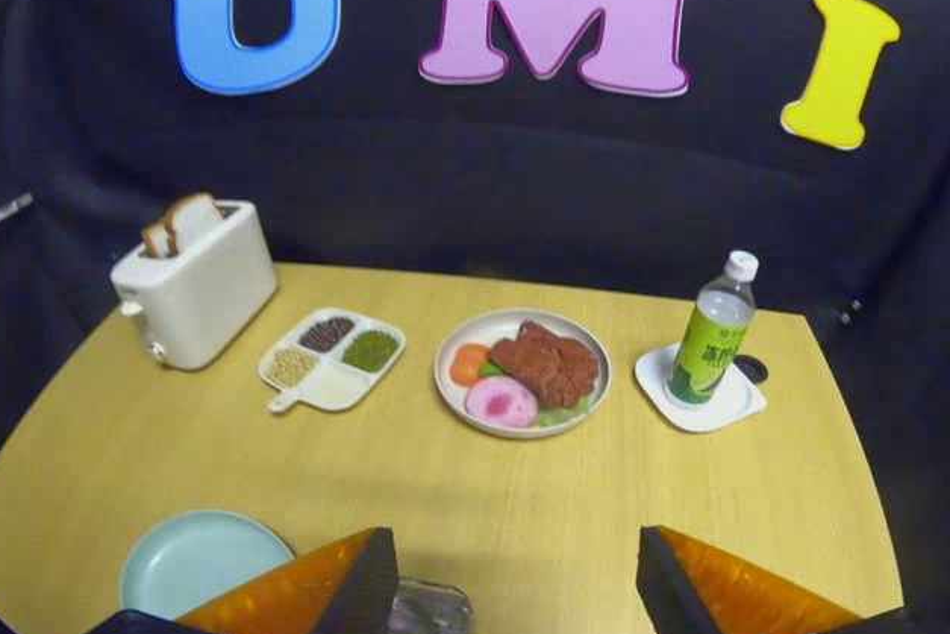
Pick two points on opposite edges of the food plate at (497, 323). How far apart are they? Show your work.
Physical size ≈ 20.8 cm
Edges: (434, 373), (611, 373)
Apparent size = 611 − 434 = 177 px
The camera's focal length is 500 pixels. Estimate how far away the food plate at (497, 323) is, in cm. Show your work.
Depth = focal length × physical size / apparent size = 500 × 20.8 / 177 = 58.8 cm
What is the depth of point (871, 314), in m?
0.806
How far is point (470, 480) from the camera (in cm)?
47.4
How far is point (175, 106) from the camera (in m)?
0.549
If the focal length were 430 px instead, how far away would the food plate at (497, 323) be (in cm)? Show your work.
Depth = focal length × physical size / apparent size = 430 × 20.8 / 177 = 50.5 cm
